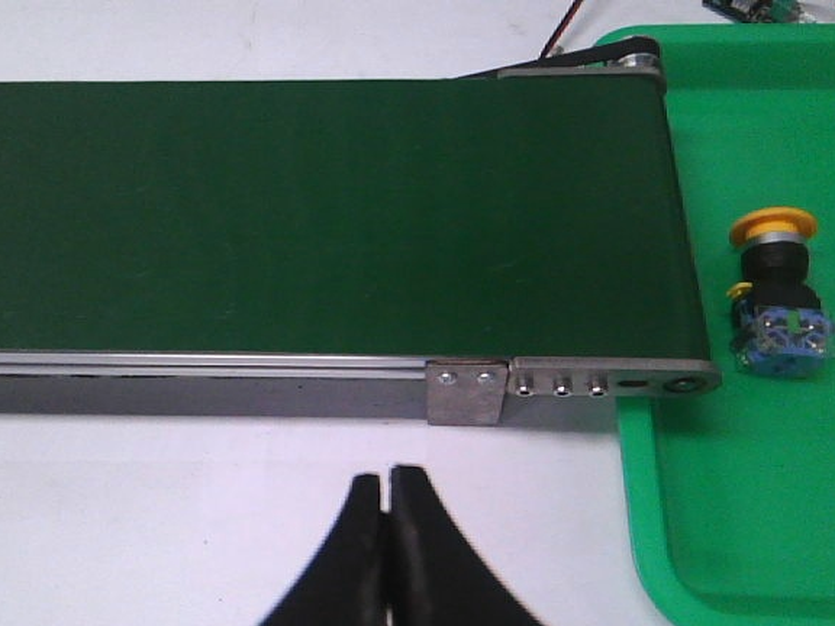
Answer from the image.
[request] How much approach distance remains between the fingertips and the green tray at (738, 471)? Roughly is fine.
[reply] 7 inches
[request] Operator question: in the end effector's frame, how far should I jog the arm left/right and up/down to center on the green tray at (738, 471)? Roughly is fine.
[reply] 6 inches right and 4 inches down
